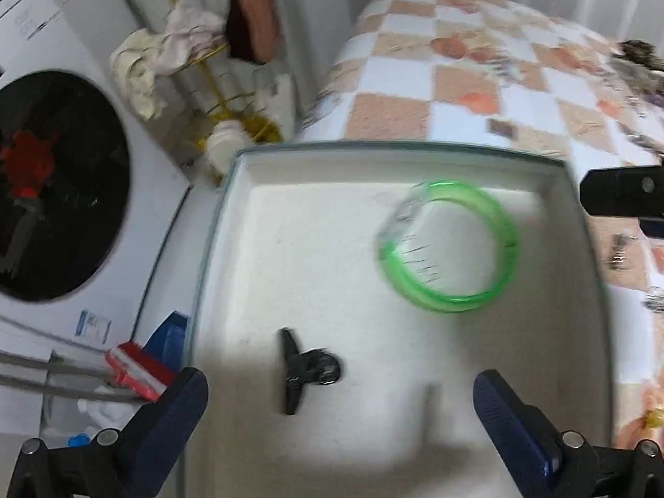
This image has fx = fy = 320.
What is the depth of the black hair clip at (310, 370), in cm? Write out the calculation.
Real size ≈ 2.9 cm
Edges: (284, 371), (342, 369)
Size in the image = √((342 - 284)² + (371 - 369)²) = 58 px
Distance from the camera = focal length · real size / size in the image = 320 · 2.9 / 58 = 16.0 cm
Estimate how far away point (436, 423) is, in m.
0.14
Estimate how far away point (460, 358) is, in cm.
15.1
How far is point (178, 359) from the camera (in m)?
0.75
